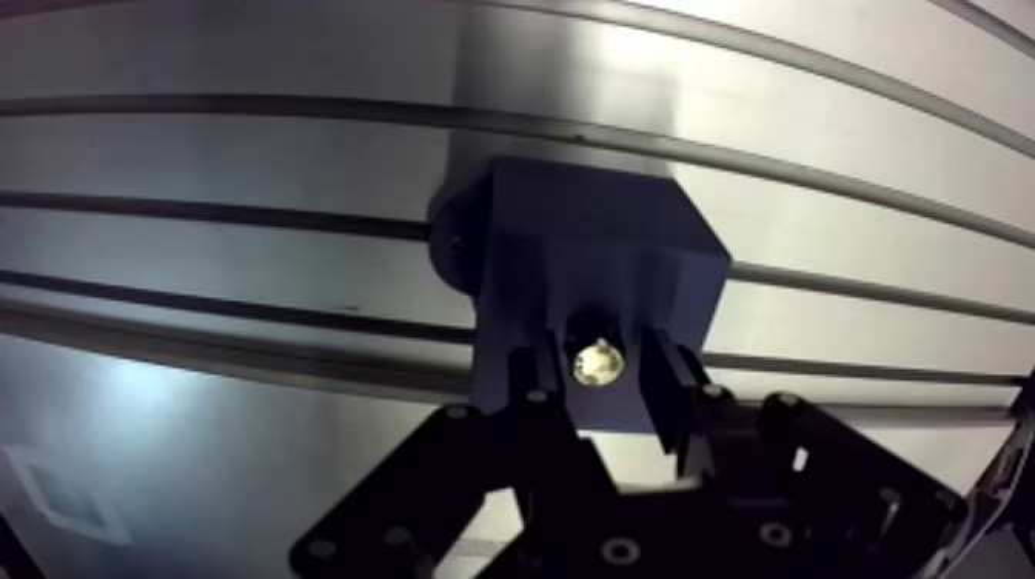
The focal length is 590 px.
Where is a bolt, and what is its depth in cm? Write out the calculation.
Location: (598, 362)
Opposite edges: (581, 382), (615, 348)
Size in the image = √((615 - 581)² + (382 - 348)²) = 48 px
Real size ≈ 1.5 cm
Depth = focal length × real size / size in the image = 590 × 1.5 / 48 = 18.4 cm
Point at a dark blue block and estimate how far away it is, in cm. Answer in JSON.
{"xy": [601, 254], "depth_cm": 16.9}
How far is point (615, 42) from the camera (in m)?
0.203
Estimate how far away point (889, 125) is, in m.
0.212
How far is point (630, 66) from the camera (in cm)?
20.7
